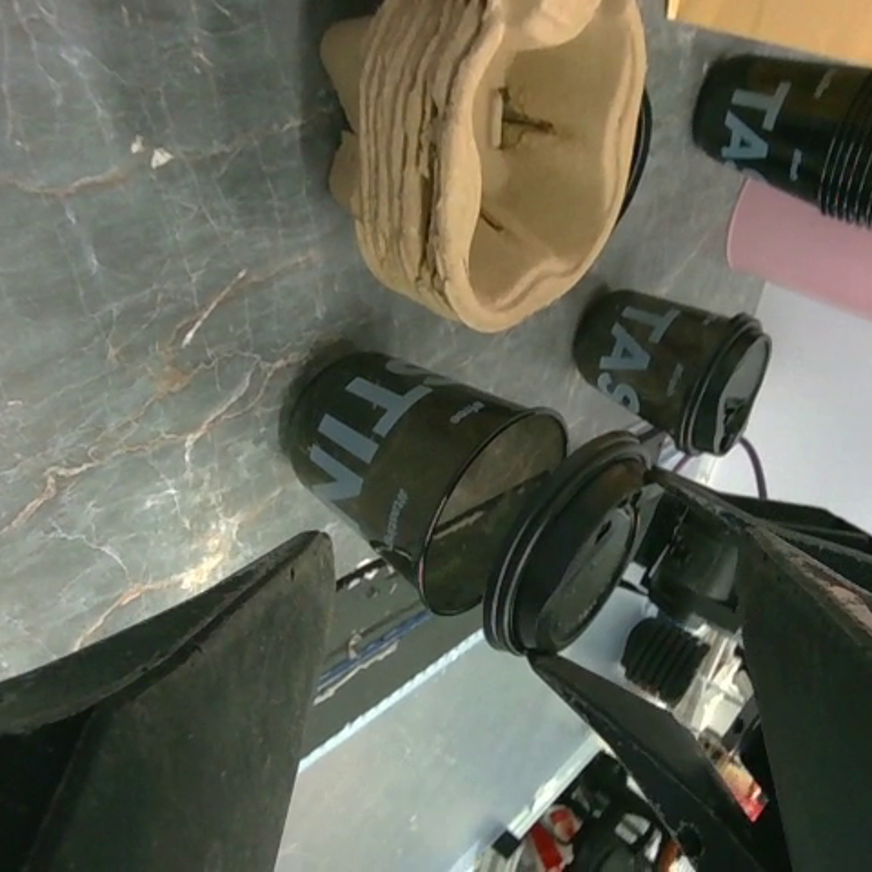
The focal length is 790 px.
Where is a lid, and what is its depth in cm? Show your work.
Location: (569, 553)
Endpoints: (517, 653), (627, 432)
Span in pixels = sqrt((627 - 517)^2 + (653 - 432)^2) = 247 px
True span ≈ 8.7 cm
Depth = focal length * true span / span in pixels = 790 * 8.7 / 247 = 27.8 cm
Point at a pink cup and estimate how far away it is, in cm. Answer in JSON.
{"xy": [836, 262], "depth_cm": 58.7}
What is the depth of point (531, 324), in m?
0.442
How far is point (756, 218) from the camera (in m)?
0.611
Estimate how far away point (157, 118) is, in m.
0.223
